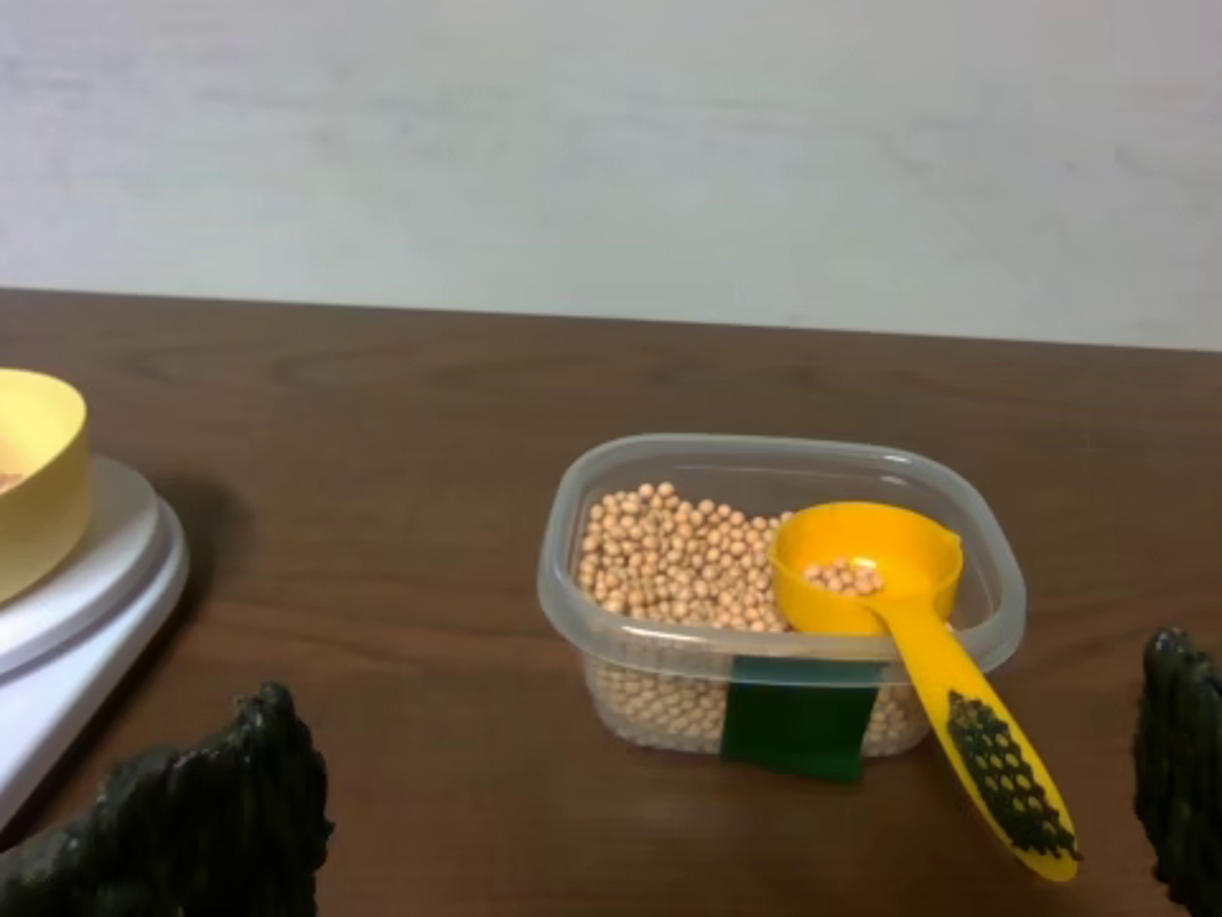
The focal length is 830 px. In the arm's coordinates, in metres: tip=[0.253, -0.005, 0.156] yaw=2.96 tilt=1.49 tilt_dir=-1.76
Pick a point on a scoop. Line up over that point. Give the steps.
Scoop: pixel (915, 635)
Going straight down, the gripper lands: below the picture
Offset right in the picture ≈ 0.068 m
Offset up in the picture ≈ 0.116 m
Picture right, in the arm's axes = (cos(yaw), sin(yaw)) = (cos(2.96), sin(2.96)) = (-0.984, 0.181)
Picture up, in the arm's axes = (-sin(yaw), cos(yaw)) = (-0.181, -0.984)
Move = offset right · picture right + offset up · picture up = 0.068 · (-0.984, 0.181) + 0.116 · (-0.181, -0.984) = (-0.088, -0.102) m
Target = tip + move = (0.253, -0.005) + (-0.088, -0.102) = (0.165, -0.107) m
Length of the move = √((-0.088)² + (-0.102)²) = 0.135 m
Lined up before moving (within 0.02 m)? 0.135 ≥ 0.02, so no
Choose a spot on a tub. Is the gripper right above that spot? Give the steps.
Tub: pixel (632, 668)
Going straight down, the gripper lands: below the picture
Offset right in the picture ≈ -0.012 m
Offset up in the picture ≈ 0.115 m
Picture right, in the arm's axes = (cos(yaw), sin(yaw)) = (cos(2.96), sin(2.96)) = (-0.984, 0.181)
Picture up, in the arm's axes = (-sin(yaw), cos(yaw)) = (-0.181, -0.984)
Move = offset right · picture right + offset up · picture up = -0.012 · (-0.984, 0.181) + 0.115 · (-0.181, -0.984) = (-0.009, -0.115) m
Target = tip + move = (0.253, -0.005) + (-0.009, -0.115) = (0.244, -0.120) m
Length of the move = √((-0.009)² + (-0.115)²) = 0.115 m
Lined up (within 0.02 m)? 0.115 ≥ 0.02, so no
